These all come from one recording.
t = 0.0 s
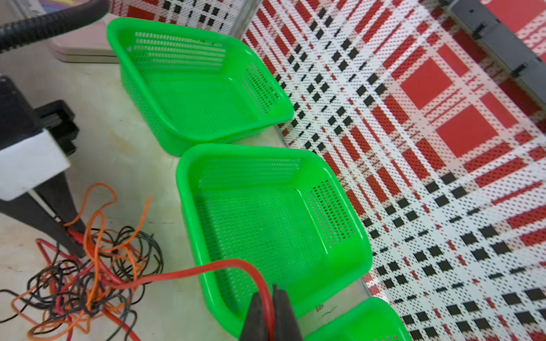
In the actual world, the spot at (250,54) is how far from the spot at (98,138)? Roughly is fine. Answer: 431 mm
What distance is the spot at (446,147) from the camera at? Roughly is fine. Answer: 490 mm
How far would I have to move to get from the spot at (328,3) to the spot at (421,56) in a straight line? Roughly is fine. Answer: 272 mm
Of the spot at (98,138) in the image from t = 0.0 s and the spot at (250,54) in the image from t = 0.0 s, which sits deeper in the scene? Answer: the spot at (250,54) in the image from t = 0.0 s
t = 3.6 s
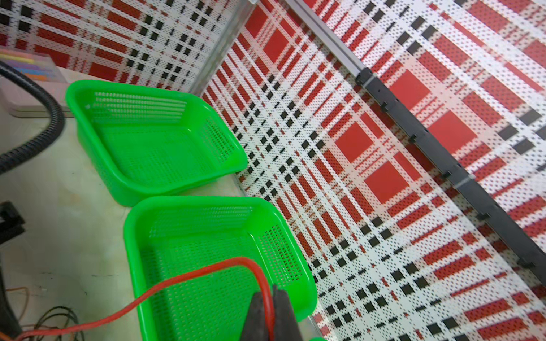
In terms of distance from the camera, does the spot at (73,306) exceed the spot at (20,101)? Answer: no
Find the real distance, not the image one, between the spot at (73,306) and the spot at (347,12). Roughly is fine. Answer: 755 mm
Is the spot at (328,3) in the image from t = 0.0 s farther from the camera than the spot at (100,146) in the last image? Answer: yes
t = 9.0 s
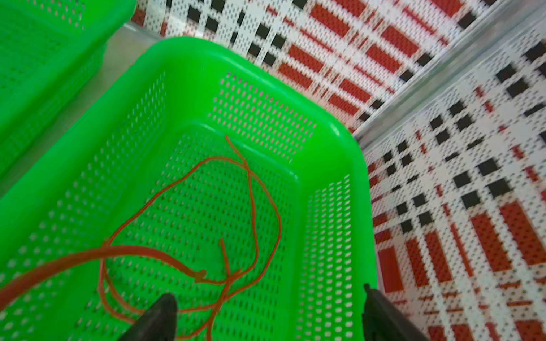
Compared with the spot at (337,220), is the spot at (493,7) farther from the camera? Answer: yes
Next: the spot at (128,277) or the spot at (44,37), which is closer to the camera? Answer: the spot at (128,277)
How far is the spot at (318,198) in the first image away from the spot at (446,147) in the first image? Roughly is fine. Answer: 274 mm
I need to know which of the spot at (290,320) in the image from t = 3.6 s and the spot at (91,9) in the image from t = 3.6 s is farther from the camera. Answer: the spot at (91,9) in the image from t = 3.6 s
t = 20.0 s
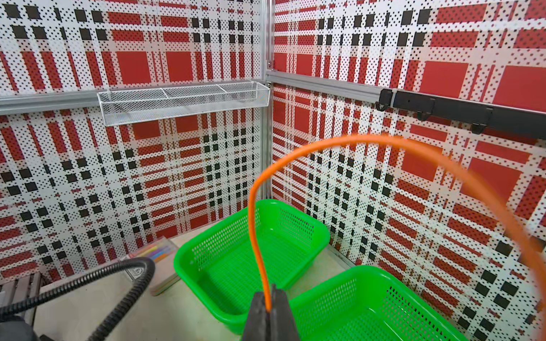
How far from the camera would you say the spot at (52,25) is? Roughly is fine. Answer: 505 mm
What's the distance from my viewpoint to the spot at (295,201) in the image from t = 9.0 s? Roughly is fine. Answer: 345 mm
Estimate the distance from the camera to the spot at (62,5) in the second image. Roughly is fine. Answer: 545 mm
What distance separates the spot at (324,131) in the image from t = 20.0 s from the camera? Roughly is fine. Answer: 711 mm
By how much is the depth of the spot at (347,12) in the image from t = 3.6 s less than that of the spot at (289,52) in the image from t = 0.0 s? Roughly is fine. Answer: 130 mm
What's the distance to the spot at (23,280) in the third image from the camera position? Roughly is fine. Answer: 132 mm
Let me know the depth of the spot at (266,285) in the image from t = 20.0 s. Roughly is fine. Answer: 101 mm
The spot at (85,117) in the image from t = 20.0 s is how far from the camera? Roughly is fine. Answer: 591 mm
